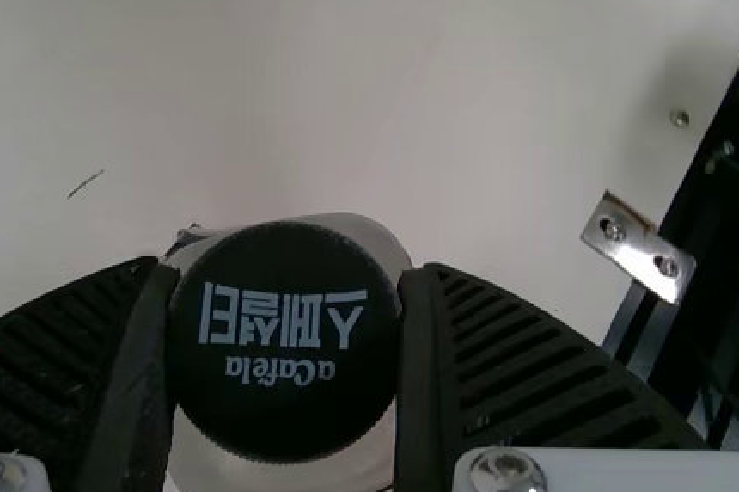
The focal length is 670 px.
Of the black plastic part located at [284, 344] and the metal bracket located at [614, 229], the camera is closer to the black plastic part.
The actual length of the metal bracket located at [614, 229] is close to 71 mm.
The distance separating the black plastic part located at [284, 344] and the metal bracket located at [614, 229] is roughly 345 mm.
